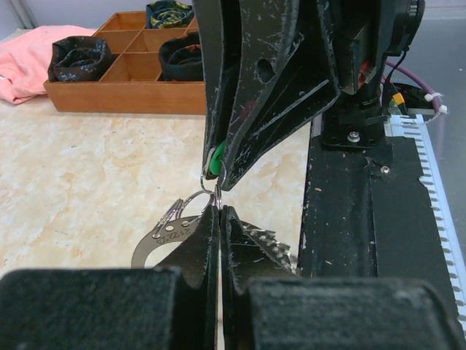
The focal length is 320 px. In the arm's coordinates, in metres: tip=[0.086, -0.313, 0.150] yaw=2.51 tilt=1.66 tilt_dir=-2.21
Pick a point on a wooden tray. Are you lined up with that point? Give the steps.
Wooden tray: pixel (129, 91)
Spot straight below the gripper: (243, 323)
Error right in the image ≈ -0.137 m
Error up in the image ≈ 0.292 m
Image right, in the arm's axes = (cos(yaw), sin(yaw)) = (cos(2.51), sin(2.51)) = (-0.807, 0.590)
Image up, in the arm's axes = (-sin(yaw), cos(yaw)) = (-0.590, -0.807)
Move = error right × image right + error up × image up = -0.137 × (-0.807, 0.590) + 0.292 × (-0.590, -0.807) = (-0.062, -0.316) m
New position = tip + move = (0.086, -0.313) + (-0.062, -0.316) = (0.024, -0.629) m
Length of the move = √((-0.062)² + (-0.316)²) = 0.322 m
Lined up (within 0.02 m)? 0.322 ≥ 0.02, so no
